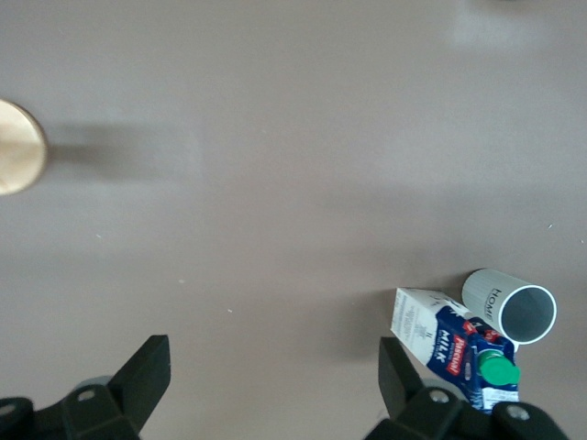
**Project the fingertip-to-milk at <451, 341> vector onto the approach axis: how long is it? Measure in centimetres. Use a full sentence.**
Looking down the gripper's axis, the fingertips are behind the milk at <451, 341> by 24.1 cm.

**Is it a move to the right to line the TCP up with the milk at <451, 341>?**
Yes

